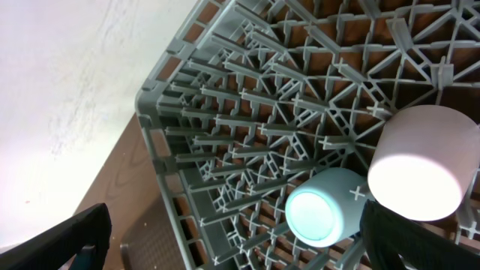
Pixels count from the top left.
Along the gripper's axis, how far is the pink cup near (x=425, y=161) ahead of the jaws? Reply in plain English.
The pink cup near (x=425, y=161) lies ahead of the gripper tips, along the gripper axis, by 72 millimetres.
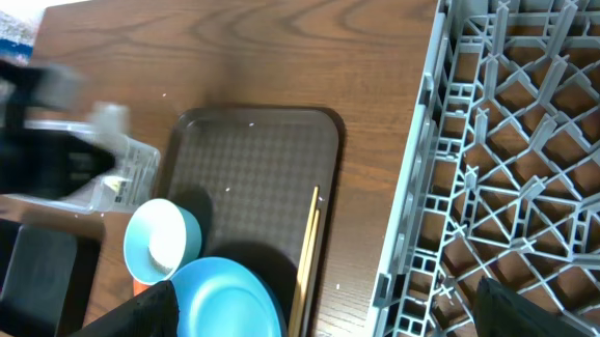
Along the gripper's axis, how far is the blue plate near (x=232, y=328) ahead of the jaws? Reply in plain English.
The blue plate near (x=232, y=328) lies ahead of the gripper tips, along the gripper axis, by 257 millimetres.
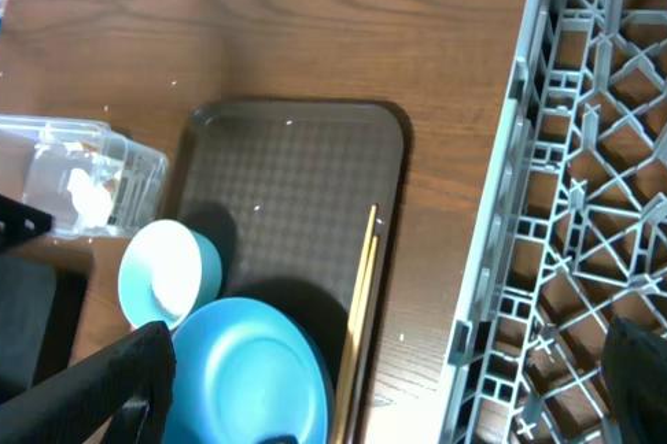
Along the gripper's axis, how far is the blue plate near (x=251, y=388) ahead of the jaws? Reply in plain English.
The blue plate near (x=251, y=388) lies ahead of the gripper tips, along the gripper axis, by 257 millimetres.
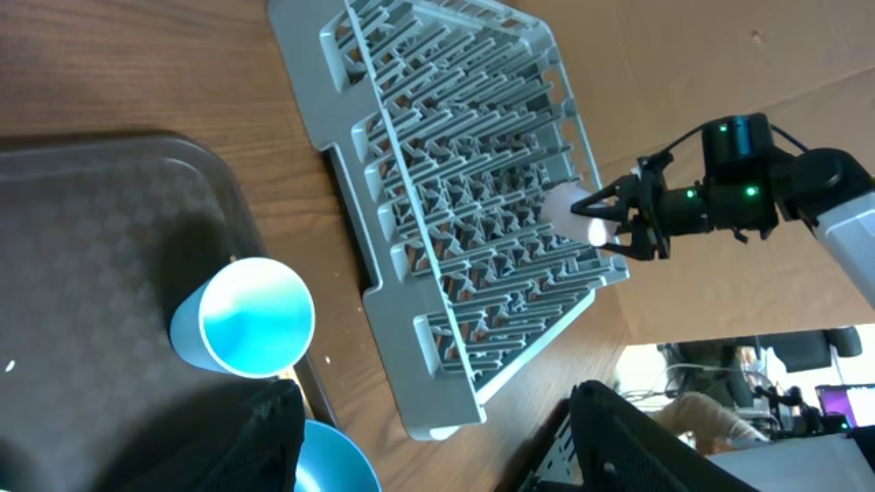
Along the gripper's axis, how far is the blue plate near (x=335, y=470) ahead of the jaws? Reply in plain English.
The blue plate near (x=335, y=470) lies ahead of the gripper tips, along the gripper axis, by 172 millimetres.
